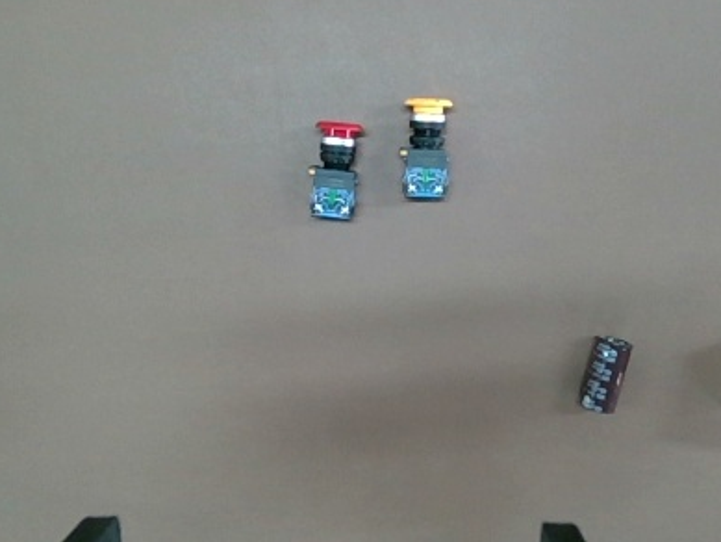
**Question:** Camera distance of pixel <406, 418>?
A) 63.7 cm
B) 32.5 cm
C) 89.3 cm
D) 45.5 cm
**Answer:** A

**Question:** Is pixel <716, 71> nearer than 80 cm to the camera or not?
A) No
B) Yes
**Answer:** B

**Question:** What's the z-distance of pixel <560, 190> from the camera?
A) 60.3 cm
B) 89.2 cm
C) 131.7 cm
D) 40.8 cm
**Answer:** A

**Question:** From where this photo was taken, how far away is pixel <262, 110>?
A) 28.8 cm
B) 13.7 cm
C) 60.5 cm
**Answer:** C

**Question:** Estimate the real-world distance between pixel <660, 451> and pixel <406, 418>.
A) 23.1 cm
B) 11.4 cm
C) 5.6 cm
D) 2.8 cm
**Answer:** A

